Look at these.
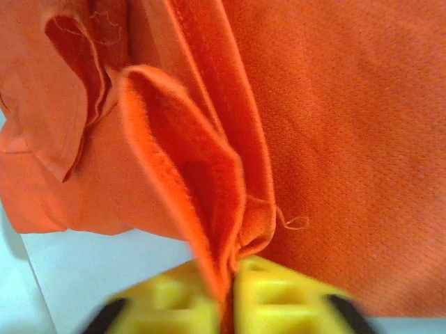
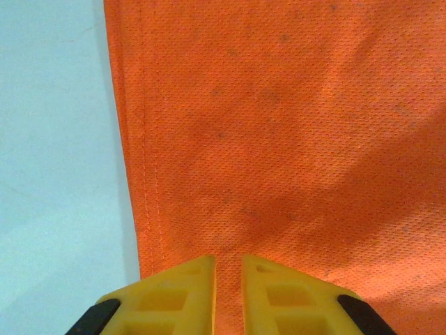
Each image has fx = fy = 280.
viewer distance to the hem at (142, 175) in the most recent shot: 5 inches
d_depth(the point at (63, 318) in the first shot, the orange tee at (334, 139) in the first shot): 9 inches
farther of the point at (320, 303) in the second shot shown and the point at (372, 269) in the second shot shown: the point at (372, 269) in the second shot shown
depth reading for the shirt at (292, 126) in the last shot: 4 inches
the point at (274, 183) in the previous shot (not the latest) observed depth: 5 inches
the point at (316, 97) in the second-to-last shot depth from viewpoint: 4 inches
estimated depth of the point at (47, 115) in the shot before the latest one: 8 inches
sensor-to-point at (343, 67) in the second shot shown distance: 4 inches
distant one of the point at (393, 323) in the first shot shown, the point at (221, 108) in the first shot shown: the point at (393, 323) in the first shot shown
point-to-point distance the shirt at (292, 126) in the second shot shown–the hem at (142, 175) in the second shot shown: 3 inches
